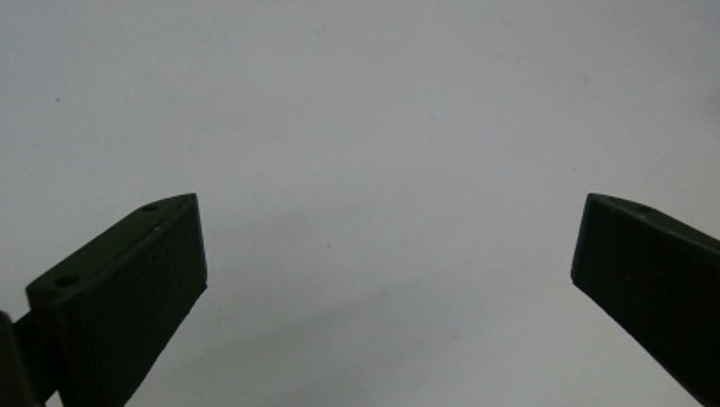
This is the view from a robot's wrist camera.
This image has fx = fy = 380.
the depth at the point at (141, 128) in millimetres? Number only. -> 192
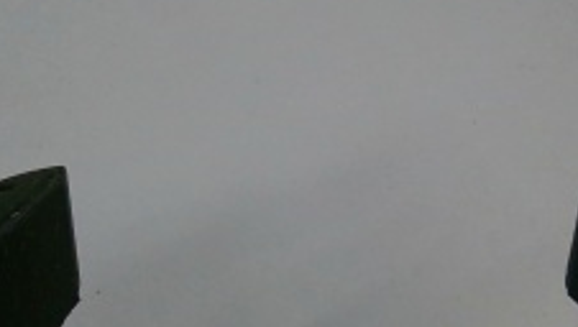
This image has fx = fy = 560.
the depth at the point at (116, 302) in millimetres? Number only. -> 189
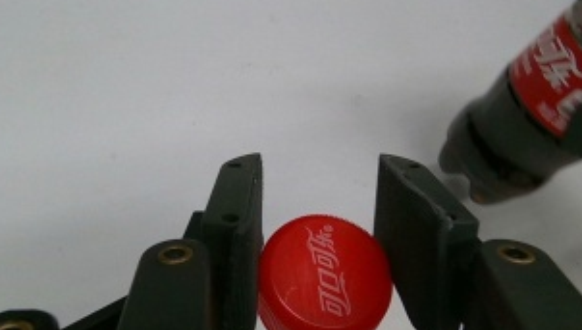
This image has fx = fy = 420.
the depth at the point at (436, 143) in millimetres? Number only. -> 288
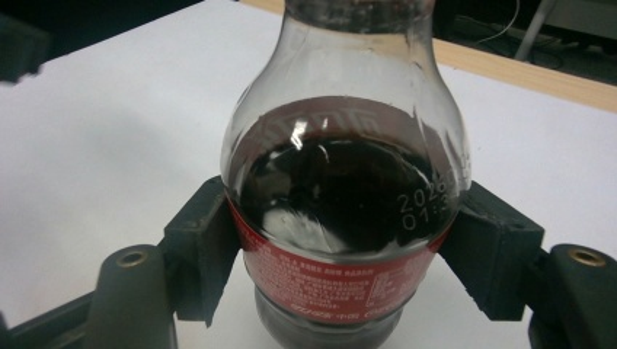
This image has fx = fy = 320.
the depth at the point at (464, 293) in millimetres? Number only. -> 175
